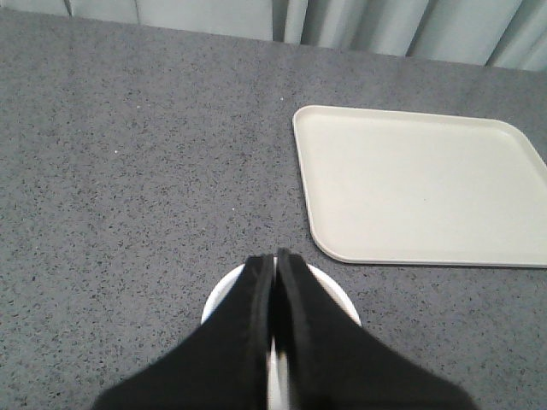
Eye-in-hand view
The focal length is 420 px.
est. distance the point at (42, 131) to the point at (530, 244) (centimeters):
50.6
straight-line distance the point at (349, 149) to the point at (314, 330) (centimeters):
41.6
camera range gap the point at (66, 47) over the point at (285, 228) (centimeters):
12.8
the point at (42, 131) depth from viewpoint (centimeters):
42.4
Euclidean the point at (150, 206)–the point at (285, 228) (centimeters):
12.6
how much farther the point at (150, 206) is than the point at (314, 330) (centimeters):
30.7
